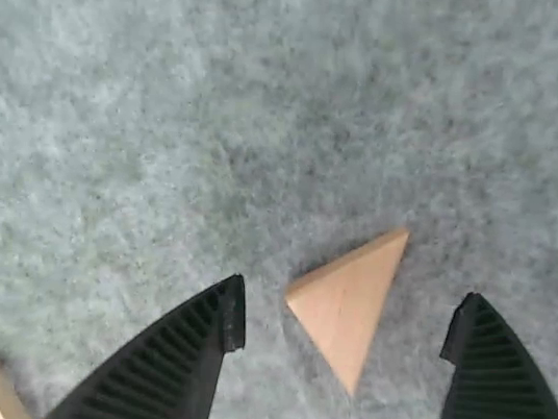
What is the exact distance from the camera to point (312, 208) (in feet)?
0.401

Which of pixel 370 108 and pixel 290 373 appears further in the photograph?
pixel 290 373

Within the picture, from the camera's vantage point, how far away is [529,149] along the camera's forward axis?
11.6 cm

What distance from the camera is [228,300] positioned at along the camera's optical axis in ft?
0.365

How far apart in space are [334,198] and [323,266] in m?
0.019

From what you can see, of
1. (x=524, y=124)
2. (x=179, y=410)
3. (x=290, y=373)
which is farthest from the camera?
(x=290, y=373)

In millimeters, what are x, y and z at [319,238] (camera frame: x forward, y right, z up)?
(124, 10, -8)

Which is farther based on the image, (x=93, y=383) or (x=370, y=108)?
(x=370, y=108)

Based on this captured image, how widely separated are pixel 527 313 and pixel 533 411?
4.8cm

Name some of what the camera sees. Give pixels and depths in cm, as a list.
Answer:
- grey felt counter [141, 92]: 11.6 cm
- plain wooden triangle [348, 304]: 12.5 cm

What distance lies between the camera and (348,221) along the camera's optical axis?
122 mm

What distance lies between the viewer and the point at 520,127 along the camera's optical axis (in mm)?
114

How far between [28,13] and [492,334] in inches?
5.07

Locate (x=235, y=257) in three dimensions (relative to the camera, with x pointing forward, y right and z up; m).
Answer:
(0.127, -0.012, -0.013)

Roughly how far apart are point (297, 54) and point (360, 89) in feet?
0.056

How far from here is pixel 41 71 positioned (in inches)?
4.54

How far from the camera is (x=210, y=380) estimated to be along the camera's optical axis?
0.103 m

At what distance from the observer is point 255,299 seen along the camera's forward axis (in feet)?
0.427
